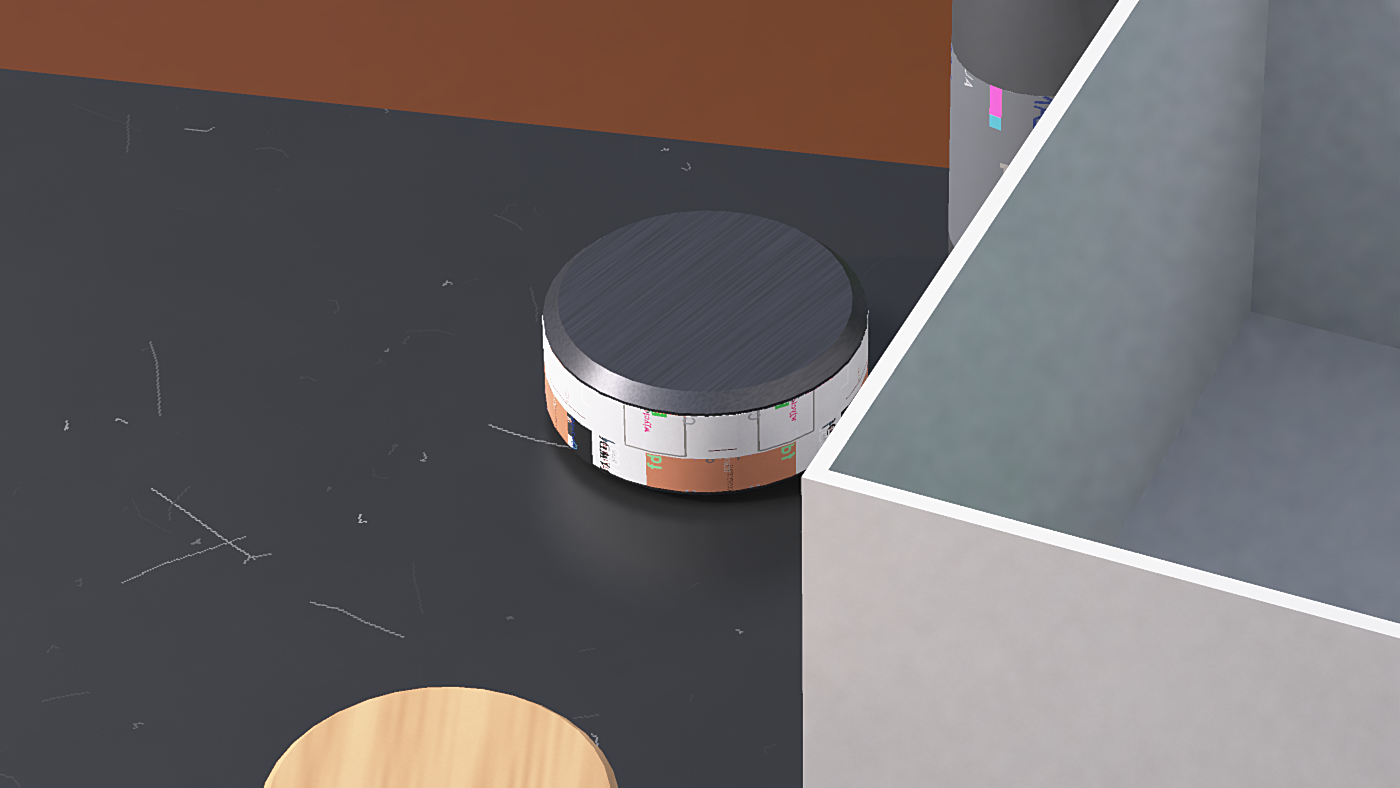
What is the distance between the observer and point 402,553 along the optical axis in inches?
57.07

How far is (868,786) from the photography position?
1.253 m

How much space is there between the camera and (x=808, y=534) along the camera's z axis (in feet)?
3.984

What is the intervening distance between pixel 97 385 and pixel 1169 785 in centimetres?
40.1

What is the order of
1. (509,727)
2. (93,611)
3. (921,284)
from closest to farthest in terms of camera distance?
1. (509,727)
2. (93,611)
3. (921,284)

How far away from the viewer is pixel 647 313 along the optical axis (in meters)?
1.469

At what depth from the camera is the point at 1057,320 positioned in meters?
1.344

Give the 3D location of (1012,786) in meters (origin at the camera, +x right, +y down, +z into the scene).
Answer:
(0.068, 0.086, 1.234)

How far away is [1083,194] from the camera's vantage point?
4.390ft

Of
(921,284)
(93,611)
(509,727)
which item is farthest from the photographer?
(921,284)

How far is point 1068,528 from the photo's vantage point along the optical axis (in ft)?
4.593

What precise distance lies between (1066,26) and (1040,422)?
149mm

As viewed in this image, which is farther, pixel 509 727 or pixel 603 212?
pixel 603 212

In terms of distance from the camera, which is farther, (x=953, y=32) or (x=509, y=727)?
(x=953, y=32)

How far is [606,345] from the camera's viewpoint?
1459 mm

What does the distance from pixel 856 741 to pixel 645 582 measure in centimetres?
20.2

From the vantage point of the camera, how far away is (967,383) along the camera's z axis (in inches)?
50.69

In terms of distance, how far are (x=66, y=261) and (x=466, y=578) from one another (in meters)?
0.177

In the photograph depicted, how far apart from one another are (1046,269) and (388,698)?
0.191 metres

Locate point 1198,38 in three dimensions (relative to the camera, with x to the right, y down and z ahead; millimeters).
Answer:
(124, -88, 1400)

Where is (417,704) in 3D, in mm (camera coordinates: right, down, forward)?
(-63, 69, 1258)

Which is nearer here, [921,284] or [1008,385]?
[1008,385]

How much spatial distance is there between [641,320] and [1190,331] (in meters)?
0.142
